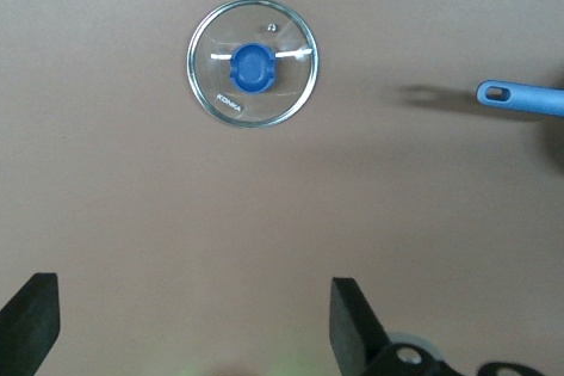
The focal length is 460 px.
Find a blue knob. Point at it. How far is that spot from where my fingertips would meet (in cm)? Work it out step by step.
Where the fingertips would meet: at (195, 304), depth: about 16.4 cm
Blue knob: at (253, 61), depth: about 56.2 cm
Ahead = object depth - fingertip depth = 56.2 - 16.4 = 39.8 cm
Right of the fingertips: about 4.6 cm
Down from the fingertips: about -14.5 cm
Distance = sqrt(ahead^2 + right^2 + down^2) = sqrt(39.8^2 + 4.6^2 + (-14.5)^2) = 42.6 cm
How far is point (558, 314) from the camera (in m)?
0.677
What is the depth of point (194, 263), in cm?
68.2
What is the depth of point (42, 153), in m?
0.653
